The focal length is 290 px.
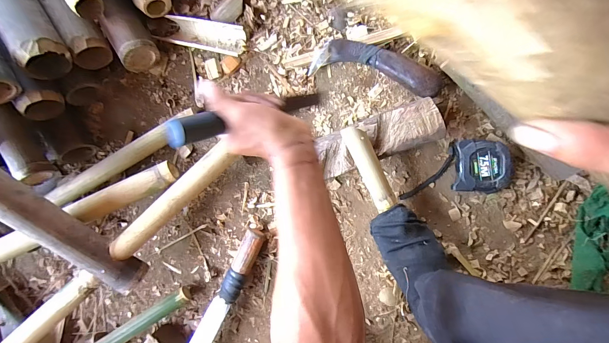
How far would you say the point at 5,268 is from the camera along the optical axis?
0.605 metres

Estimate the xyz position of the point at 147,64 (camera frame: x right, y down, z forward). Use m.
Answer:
(-0.294, -0.202, 0.558)

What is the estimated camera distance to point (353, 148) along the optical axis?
0.453 metres

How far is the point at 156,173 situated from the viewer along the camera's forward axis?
19.83 inches

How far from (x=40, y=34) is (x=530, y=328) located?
0.702m

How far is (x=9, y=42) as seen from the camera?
451 millimetres

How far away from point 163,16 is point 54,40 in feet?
0.583

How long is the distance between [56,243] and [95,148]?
22.6 centimetres

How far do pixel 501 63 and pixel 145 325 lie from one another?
65.1 centimetres

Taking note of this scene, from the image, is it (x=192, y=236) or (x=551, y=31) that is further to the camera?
(x=192, y=236)

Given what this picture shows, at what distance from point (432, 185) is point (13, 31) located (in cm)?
70.0

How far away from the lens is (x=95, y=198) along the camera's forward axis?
49.0 cm

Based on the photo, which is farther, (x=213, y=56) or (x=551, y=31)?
(x=213, y=56)

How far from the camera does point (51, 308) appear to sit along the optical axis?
468 mm

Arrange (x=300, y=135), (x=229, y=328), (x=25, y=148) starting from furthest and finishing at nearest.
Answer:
(x=229, y=328)
(x=25, y=148)
(x=300, y=135)

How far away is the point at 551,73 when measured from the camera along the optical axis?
0.425 feet

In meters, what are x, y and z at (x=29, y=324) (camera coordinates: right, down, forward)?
(-0.428, 0.239, 0.464)

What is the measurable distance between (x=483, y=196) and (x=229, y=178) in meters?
0.449

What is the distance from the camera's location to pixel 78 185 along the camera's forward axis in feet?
1.729

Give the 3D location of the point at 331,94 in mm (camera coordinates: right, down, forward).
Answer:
(49, -139, 532)

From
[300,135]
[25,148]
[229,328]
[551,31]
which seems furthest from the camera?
[229,328]

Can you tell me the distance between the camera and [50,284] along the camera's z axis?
0.613 metres
